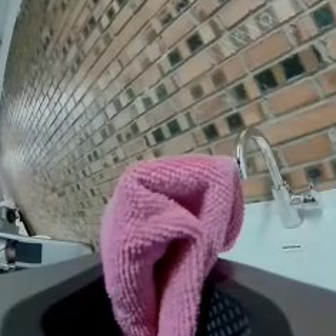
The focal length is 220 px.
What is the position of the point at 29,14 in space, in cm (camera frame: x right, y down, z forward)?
(-91.9, -101.0, 105.9)

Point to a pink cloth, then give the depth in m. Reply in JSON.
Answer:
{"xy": [170, 232], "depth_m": 0.073}

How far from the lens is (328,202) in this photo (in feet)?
1.45

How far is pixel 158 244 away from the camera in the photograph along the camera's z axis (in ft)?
0.24

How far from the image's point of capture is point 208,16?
47.4 cm

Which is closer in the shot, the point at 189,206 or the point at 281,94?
the point at 189,206

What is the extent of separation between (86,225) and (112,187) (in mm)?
596

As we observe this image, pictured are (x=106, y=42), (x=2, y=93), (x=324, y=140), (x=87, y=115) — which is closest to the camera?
(x=324, y=140)

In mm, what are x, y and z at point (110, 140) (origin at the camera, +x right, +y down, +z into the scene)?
(-250, -117, 917)

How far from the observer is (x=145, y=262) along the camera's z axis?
2.93 inches

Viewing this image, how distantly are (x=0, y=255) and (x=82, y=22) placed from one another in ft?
3.12

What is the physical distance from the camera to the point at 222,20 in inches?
18.03

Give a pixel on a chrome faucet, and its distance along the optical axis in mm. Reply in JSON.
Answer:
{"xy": [272, 172], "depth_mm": 452}

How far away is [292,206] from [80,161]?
107.2cm

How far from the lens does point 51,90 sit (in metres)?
1.14

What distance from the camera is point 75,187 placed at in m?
1.37

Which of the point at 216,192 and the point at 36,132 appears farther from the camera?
the point at 36,132

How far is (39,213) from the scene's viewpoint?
2451 mm

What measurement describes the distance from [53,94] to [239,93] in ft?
3.60
